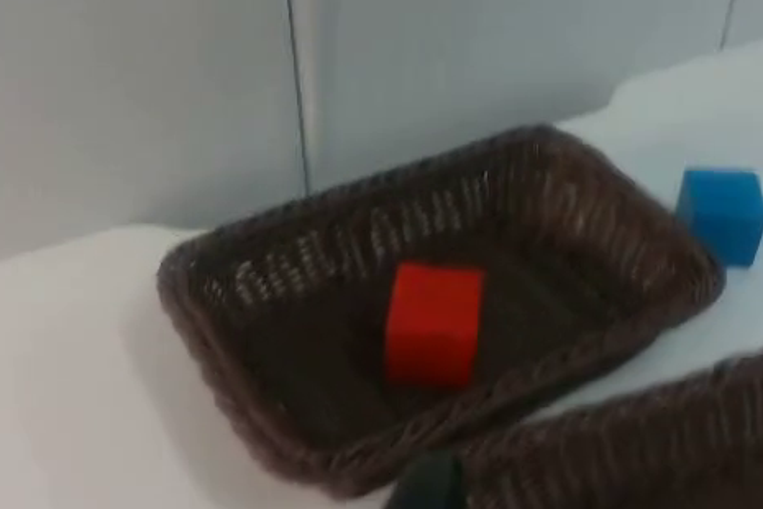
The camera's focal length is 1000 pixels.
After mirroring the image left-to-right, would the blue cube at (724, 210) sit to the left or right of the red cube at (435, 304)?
left
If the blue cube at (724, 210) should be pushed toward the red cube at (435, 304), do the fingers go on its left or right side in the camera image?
right
